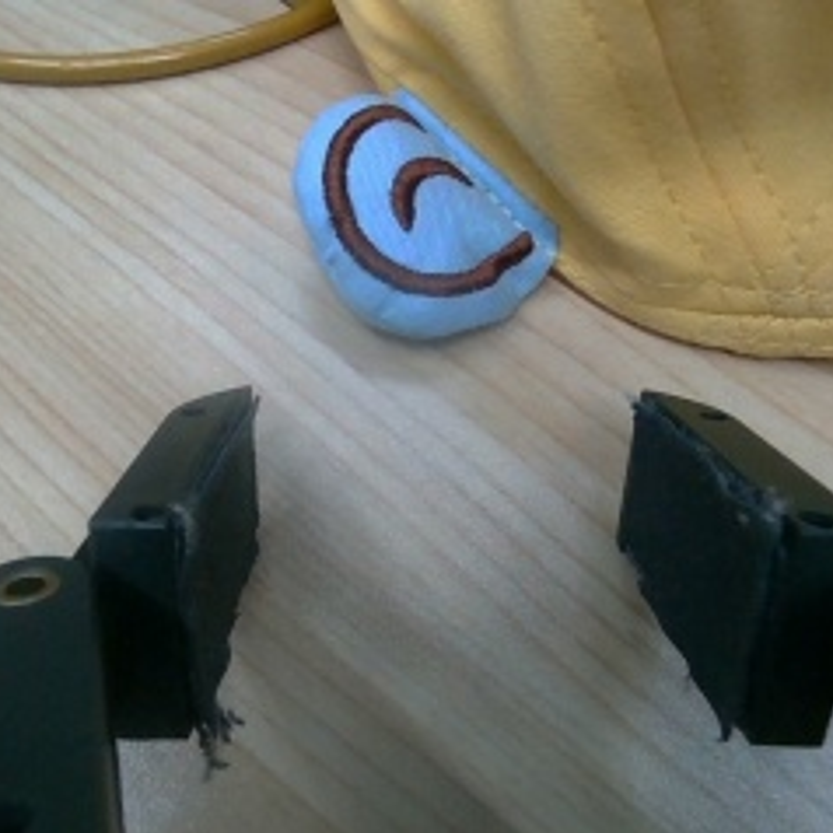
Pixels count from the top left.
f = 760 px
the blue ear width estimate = 4 cm
